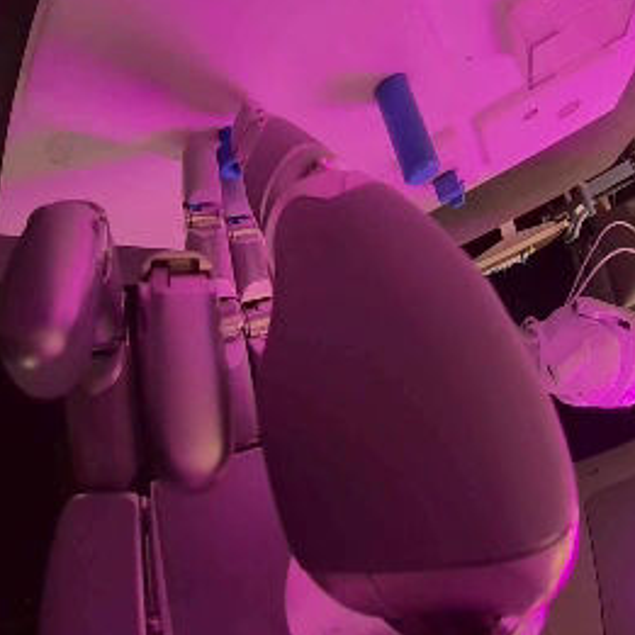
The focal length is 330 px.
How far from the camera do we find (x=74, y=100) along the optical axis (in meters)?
0.088

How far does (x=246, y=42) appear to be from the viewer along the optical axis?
0.310ft

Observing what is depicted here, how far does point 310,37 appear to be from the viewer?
0.331ft

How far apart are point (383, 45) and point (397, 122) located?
0.028m

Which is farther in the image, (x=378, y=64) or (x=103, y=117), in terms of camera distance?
(x=378, y=64)

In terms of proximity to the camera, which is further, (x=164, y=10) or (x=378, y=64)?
(x=378, y=64)

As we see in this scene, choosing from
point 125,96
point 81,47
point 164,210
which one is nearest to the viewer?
point 81,47

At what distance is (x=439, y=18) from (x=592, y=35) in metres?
0.090

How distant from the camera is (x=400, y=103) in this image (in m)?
0.120

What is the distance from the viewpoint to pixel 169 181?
15.6 cm

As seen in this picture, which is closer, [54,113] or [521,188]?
[54,113]

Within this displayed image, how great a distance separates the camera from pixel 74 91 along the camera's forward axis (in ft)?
0.277

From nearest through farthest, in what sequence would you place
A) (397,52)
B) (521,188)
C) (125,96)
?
(125,96) → (397,52) → (521,188)

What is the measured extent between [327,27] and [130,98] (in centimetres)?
7.8

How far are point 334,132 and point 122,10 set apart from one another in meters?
0.117

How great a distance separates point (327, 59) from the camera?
114mm

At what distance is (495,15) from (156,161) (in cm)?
17.0

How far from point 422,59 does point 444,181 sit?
0.136m

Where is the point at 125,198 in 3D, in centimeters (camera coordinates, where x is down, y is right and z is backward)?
(-4.9, -10.6, -15.5)

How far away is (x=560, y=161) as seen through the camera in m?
0.361

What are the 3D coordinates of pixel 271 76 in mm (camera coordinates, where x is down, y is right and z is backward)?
(-76, -19, -114)

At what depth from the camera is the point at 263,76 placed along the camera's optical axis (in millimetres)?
112

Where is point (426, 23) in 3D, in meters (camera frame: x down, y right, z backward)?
(-0.095, 0.046, -0.107)
